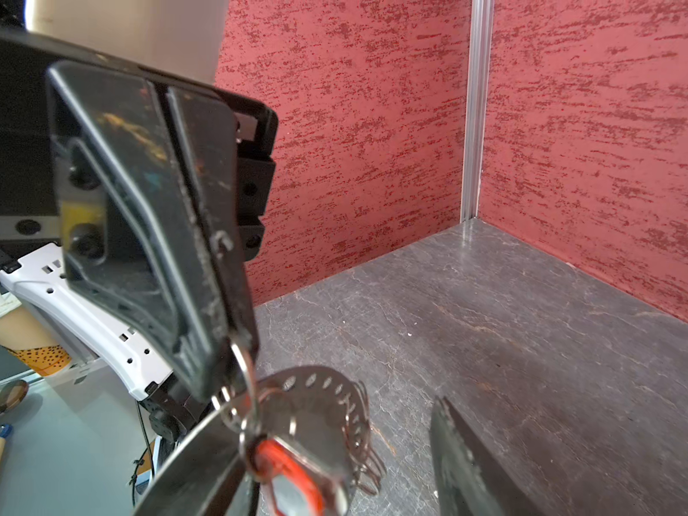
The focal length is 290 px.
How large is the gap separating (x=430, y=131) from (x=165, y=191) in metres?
0.769

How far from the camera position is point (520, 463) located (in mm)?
366

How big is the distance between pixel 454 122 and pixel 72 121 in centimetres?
81.9

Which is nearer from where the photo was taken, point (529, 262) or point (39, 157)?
point (39, 157)

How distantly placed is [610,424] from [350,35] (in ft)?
2.383

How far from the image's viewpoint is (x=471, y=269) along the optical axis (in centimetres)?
67.0

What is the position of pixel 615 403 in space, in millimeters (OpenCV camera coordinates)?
(372, 185, 400)

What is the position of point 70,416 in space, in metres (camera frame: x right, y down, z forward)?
(-0.487, 0.264, 0.523)

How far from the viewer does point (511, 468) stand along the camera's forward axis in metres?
0.363

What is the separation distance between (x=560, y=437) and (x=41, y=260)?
650mm

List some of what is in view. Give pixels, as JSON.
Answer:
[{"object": "keyring", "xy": [315, 379]}, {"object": "red key tag", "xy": [290, 474]}]

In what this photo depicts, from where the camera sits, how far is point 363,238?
0.792m

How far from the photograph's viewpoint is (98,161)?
6.7 cm

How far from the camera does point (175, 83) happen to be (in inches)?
3.53

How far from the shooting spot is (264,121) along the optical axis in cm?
12.8

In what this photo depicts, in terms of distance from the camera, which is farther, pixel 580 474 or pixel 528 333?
pixel 528 333

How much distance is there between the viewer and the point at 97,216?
87mm

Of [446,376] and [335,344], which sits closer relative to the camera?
[446,376]
